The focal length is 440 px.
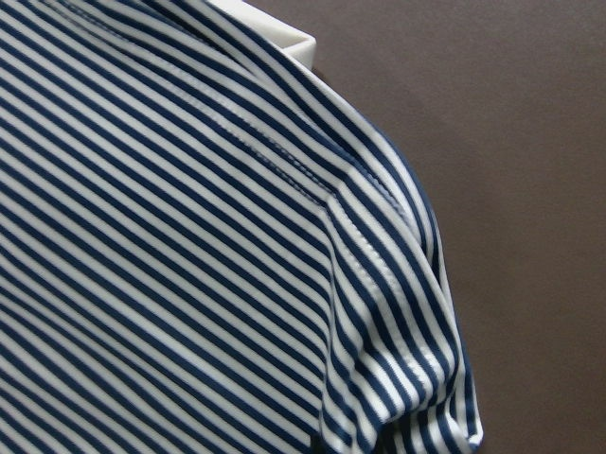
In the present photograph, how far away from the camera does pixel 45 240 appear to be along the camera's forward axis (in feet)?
0.584

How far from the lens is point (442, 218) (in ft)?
0.565

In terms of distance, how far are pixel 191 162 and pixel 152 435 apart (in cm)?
11.0

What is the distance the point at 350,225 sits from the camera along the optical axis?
0.173m

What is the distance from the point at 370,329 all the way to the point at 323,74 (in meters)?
0.104

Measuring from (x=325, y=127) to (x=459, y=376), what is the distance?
4.43 inches

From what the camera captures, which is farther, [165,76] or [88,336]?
[165,76]

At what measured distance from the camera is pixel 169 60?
19.6 cm

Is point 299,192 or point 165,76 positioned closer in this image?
point 299,192

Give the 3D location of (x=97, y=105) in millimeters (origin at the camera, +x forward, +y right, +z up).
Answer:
(183, -87, 50)

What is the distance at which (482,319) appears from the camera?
6.68 inches

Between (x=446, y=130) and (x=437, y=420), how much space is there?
0.112m

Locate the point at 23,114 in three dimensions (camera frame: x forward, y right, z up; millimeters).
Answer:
(182, -117, 46)

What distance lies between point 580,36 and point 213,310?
185 millimetres

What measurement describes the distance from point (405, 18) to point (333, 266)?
4.14 inches

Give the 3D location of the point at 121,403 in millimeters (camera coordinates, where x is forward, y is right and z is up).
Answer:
(174, -73, -71)

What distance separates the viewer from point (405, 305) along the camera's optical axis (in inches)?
6.58

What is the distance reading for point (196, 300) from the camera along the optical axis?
177 millimetres

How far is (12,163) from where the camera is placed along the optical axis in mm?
180

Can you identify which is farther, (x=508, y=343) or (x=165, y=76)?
(x=165, y=76)

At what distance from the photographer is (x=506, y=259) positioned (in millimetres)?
171
